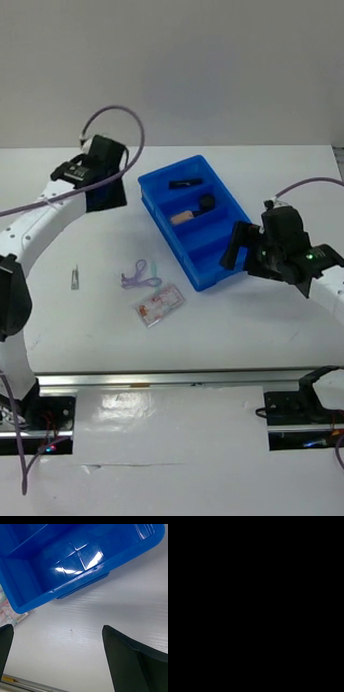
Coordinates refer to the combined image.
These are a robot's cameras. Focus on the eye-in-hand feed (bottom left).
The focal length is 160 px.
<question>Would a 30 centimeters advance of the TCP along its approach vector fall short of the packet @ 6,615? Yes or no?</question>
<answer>No.</answer>
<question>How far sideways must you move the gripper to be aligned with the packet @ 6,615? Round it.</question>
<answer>The arm's lateral step to align the jaws with the packet @ 6,615 is 11 centimeters left.</answer>
